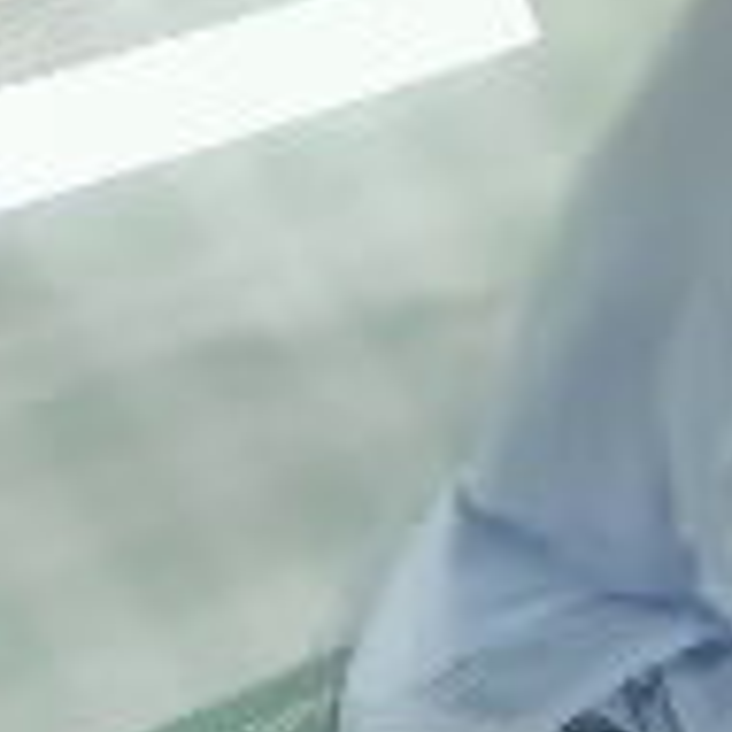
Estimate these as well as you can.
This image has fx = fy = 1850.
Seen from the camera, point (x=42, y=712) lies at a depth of 0.695 m.
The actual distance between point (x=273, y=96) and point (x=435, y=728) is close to 0.329 m.
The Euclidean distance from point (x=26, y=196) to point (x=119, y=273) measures 0.056 m.
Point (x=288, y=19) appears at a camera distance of 0.923 m.
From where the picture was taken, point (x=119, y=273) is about 0.816 m away.
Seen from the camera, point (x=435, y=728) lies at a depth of 0.716 m.
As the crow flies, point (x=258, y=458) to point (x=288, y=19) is 0.250 m.
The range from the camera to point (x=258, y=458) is 0.782 m.
